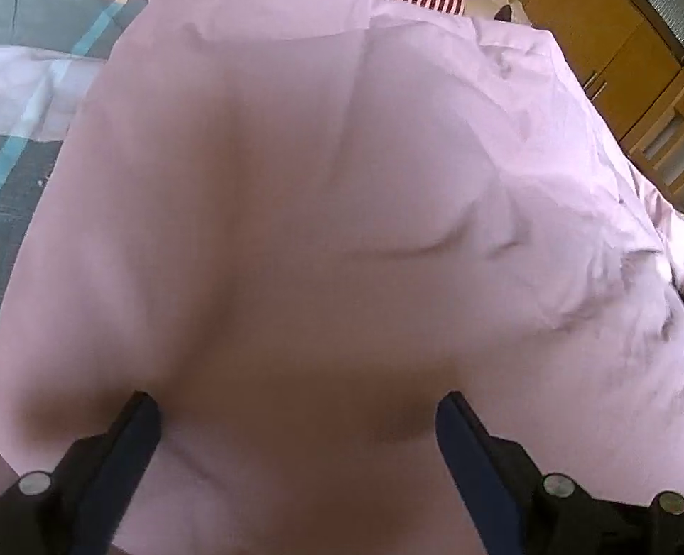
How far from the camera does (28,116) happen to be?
0.225m

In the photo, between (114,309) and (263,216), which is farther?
(263,216)

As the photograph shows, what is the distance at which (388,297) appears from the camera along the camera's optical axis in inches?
5.69

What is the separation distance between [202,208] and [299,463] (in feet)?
0.278

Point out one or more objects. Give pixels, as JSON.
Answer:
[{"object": "pink garment", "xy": [331, 229]}]

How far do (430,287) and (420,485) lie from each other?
67 millimetres

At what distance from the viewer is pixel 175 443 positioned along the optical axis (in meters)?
0.112

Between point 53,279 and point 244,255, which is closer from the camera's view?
point 53,279

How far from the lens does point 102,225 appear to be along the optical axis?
116mm

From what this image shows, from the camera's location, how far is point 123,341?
110mm

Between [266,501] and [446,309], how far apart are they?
8.8 cm

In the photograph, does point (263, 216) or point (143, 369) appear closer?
point (143, 369)

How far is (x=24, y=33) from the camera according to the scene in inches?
10.72

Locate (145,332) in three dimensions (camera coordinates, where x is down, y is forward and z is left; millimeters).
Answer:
(15, 113, 55)

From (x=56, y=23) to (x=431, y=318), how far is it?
42.9 centimetres

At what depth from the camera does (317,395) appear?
0.128 m

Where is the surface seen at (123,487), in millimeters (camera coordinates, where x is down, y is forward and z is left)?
(47, 79, 47)

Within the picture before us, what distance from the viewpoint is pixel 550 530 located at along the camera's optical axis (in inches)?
2.46
